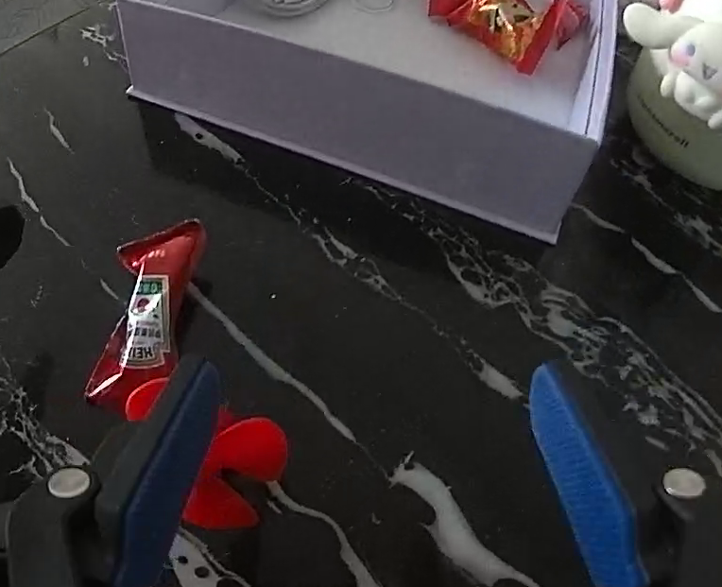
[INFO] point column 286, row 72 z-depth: 8.9 in.
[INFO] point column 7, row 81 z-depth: 11.0 in.
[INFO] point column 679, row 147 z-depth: 9.9 in.
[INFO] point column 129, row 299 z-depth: 8.5 in.
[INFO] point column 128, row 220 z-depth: 9.2 in.
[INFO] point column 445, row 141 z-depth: 8.9 in.
